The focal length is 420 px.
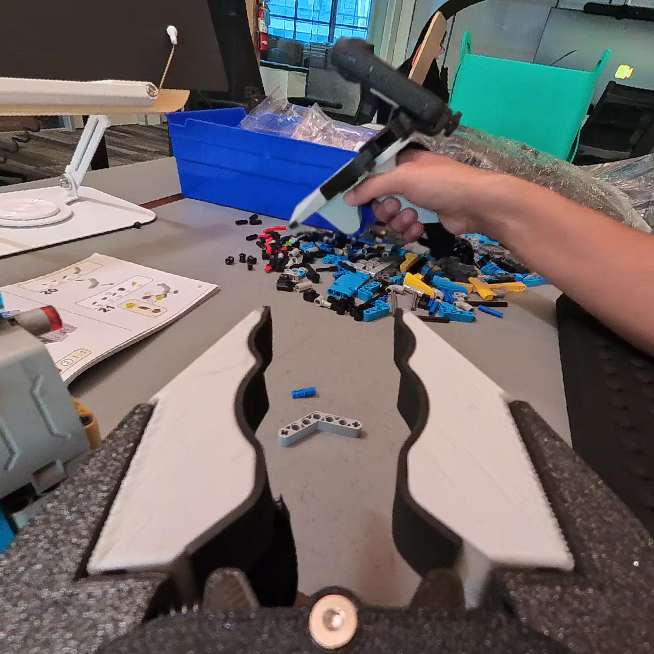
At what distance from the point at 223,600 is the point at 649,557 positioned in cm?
6.3

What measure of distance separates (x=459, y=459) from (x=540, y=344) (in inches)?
13.27

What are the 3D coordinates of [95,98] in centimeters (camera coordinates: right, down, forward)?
(-20.4, -19.9, 39.0)

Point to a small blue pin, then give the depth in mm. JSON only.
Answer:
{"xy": [303, 392], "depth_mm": 270}

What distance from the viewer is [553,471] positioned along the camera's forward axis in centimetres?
7.3

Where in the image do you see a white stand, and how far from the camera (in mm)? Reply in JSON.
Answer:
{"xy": [4, 226], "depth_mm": 435}

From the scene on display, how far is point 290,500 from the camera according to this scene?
204 millimetres

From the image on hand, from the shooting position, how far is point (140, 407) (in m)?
0.091

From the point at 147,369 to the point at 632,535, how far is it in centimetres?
27.4

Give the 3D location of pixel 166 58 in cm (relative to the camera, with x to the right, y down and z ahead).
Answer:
(-16.6, -27.7, 46.2)

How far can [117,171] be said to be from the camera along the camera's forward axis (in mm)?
682

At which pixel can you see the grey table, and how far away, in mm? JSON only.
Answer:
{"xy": [326, 355], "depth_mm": 317}

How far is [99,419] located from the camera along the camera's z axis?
0.776ft

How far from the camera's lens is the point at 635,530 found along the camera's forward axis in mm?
63

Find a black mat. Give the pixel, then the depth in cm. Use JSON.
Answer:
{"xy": [648, 446], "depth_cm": 24.0}

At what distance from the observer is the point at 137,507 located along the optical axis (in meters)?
0.069

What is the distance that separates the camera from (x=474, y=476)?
0.073m

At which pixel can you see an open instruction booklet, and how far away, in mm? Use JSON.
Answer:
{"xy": [101, 307], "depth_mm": 328}

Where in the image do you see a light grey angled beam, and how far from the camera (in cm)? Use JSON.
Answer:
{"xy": [319, 423], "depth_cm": 24.6}
